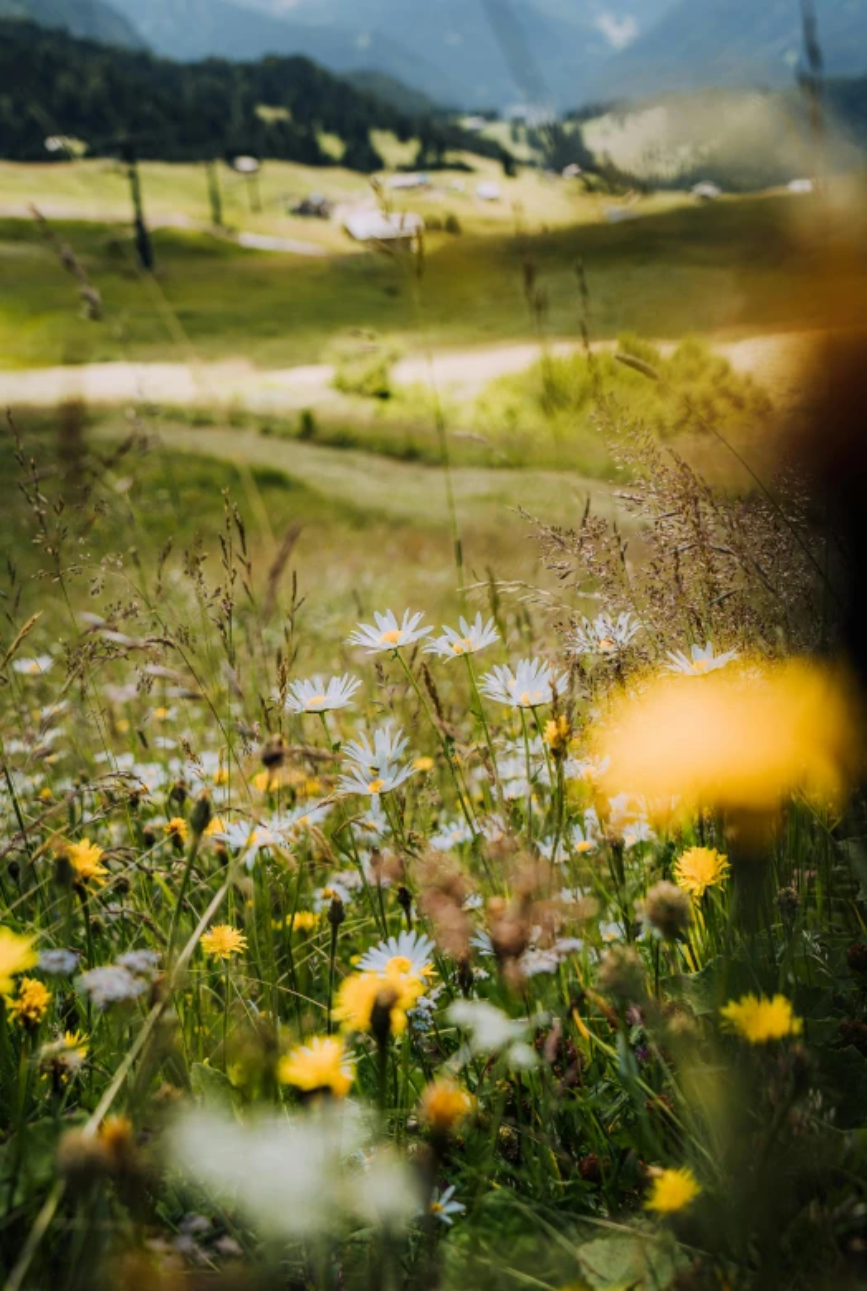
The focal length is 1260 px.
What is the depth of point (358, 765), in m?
0.646
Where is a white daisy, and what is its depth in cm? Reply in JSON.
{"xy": [523, 684], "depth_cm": 64.5}
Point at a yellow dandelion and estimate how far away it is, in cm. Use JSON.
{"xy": [374, 995], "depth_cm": 46.6}
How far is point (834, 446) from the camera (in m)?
0.646
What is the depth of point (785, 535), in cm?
65.7
